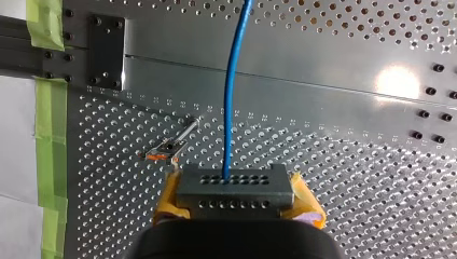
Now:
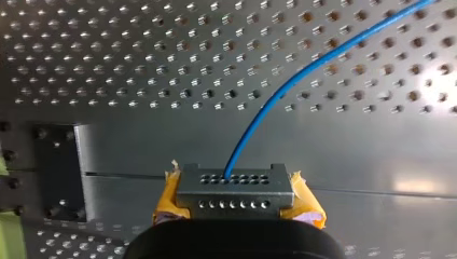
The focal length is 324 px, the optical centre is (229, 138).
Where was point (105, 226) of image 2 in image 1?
[133, 95]
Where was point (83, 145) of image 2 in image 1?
[127, 34]
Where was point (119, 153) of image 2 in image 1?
[152, 44]
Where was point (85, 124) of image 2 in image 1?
[132, 19]
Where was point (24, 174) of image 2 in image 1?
[76, 52]
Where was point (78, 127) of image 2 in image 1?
[126, 20]
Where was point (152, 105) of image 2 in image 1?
[182, 12]
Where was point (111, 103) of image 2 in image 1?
[153, 6]
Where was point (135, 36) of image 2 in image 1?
out of view
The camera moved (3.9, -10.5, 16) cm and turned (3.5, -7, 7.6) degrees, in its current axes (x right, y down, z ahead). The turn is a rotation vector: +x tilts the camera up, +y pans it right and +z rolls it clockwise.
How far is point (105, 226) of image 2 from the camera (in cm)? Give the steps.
Same point in image 1: (133, 95)
Lens distortion: small
Corrected for the turn = (133, 95) rotated by (-3.5, 7, -7.6) degrees = (172, 126)
Disparity in y = 126 - 226 = -100 px
Pixels from centre = 126 - 138 = -12 px
Depth = (focal length · move down - pixels from centre · move ahead) / disparity = (324 · (-10.5) - (-12) · 16) / (-100) = (-3402 - (-192)) / (-100) = -3210 / (-100) = 32.1 cm
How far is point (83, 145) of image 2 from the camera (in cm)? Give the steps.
Same point in image 1: (127, 34)
Lens distortion: small
Corrected for the turn = (127, 34) rotated by (-3.5, 7, -7.6) degrees = (159, 69)
Disparity in x = 159 - 83 = 76 px
Pixels from centre = 159 - 229 = -70 px
Depth = (focal length · move right - pixels from centre · move ahead) / disparity = (324 · 3.9 - (-70) · 16) / 76 = (1263.6 - (-1120)) / 76 = 2383.6 / 76 = 31.4 cm
